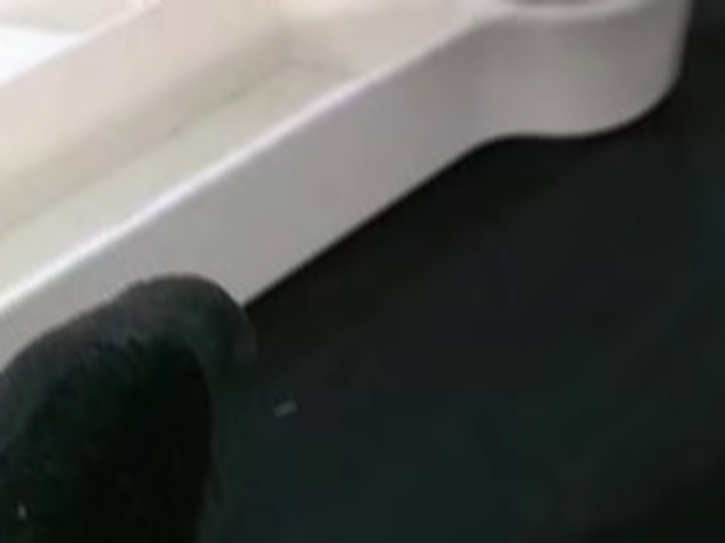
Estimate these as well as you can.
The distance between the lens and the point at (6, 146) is 9.5 inches.
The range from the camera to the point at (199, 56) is 10.1 inches.
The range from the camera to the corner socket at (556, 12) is 8.8 inches.
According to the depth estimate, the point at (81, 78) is 9.6 inches from the camera.
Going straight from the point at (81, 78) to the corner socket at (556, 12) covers 4.0 inches.
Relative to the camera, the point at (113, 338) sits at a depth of 3.4 inches.
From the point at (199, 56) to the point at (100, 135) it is 1.1 inches.
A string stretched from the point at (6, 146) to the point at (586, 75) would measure 4.8 inches.
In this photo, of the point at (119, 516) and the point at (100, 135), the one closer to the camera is the point at (119, 516).
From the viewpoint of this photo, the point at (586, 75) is 9.2 inches away.
